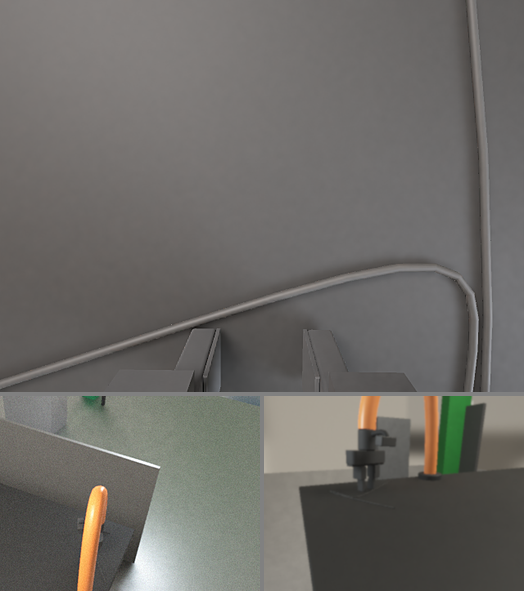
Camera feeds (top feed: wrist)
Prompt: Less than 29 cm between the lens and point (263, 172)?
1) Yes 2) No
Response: 1

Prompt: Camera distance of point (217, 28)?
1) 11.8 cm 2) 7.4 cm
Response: 1

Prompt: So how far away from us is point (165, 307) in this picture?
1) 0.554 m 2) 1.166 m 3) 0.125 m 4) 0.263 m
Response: 3

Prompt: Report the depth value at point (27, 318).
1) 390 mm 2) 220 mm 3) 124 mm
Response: 3

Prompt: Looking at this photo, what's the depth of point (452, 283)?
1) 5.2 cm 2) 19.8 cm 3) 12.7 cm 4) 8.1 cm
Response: 3

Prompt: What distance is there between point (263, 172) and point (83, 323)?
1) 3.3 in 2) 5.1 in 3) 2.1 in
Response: 1

